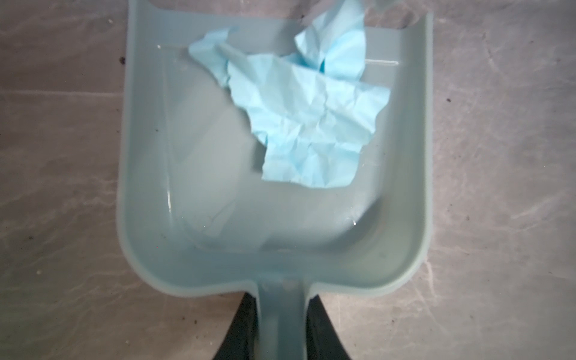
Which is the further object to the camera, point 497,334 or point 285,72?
point 497,334

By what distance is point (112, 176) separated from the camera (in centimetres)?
9.6

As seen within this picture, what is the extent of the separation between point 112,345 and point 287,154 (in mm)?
124

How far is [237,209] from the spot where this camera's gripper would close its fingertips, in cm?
4.1

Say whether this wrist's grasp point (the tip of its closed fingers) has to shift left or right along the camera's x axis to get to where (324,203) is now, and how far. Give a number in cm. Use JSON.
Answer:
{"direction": "right", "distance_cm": 2.2}

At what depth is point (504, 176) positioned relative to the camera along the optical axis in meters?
0.108

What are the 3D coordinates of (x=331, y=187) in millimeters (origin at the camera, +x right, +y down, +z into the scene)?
(23, 5, 95)

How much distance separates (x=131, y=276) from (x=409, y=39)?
0.175 meters

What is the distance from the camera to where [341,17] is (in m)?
0.086

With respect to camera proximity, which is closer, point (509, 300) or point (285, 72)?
point (285, 72)

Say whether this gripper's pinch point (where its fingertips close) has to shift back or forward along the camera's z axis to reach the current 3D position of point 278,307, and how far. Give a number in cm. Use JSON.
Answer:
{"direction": "back", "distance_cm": 1.9}

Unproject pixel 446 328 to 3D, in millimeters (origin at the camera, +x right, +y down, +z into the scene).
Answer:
(91, 79, 112)

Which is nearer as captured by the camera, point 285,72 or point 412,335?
point 285,72

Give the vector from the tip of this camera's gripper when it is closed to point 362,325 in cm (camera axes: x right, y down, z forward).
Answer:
(4.5, 2.4, 1.4)

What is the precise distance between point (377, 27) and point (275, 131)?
71 millimetres

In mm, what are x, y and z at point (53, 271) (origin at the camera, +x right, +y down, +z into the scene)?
(-109, 43, 97)

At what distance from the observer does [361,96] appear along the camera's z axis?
3.54 inches

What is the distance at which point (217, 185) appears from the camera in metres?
0.097

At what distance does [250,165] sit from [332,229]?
0.050 metres

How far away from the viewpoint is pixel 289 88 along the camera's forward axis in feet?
0.288

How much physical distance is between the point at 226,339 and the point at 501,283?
0.147 meters

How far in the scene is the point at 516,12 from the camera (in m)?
0.103

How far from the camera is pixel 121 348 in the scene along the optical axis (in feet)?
0.331

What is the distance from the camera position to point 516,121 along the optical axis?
0.350 feet

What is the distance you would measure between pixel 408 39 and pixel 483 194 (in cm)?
8.6
